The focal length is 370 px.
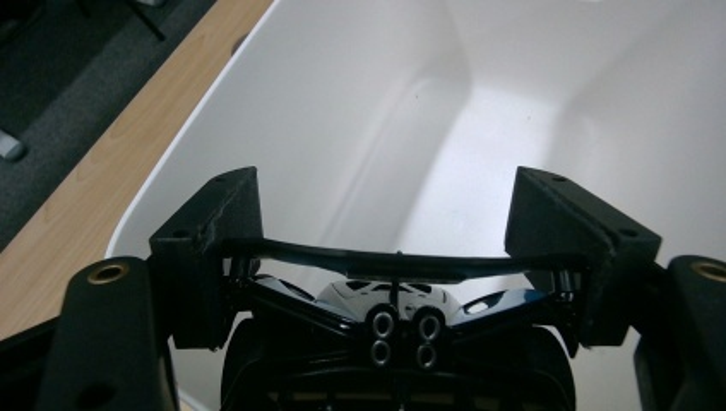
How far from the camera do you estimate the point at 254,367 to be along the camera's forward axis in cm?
7.1

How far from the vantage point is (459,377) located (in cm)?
7.0

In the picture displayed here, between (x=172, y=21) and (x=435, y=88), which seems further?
(x=172, y=21)

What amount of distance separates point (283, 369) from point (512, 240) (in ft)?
0.24

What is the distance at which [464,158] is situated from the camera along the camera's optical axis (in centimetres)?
27.2

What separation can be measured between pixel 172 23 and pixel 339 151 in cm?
154.9

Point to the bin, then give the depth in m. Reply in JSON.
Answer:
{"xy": [531, 103], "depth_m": 0.275}

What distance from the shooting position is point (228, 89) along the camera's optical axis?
145 mm

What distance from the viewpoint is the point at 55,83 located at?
140.4 cm

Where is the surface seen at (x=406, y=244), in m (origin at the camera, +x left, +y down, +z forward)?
(-0.030, 0.026, 0.254)

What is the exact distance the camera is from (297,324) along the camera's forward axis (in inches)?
3.06

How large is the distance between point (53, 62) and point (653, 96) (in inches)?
75.56

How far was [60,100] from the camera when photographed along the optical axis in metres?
1.36

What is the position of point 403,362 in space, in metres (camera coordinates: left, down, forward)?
(-0.008, 0.029, 0.070)

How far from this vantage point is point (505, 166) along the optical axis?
26.5 cm

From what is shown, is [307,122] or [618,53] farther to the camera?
[618,53]

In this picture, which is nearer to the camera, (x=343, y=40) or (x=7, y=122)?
(x=343, y=40)

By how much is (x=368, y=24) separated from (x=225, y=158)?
132 mm
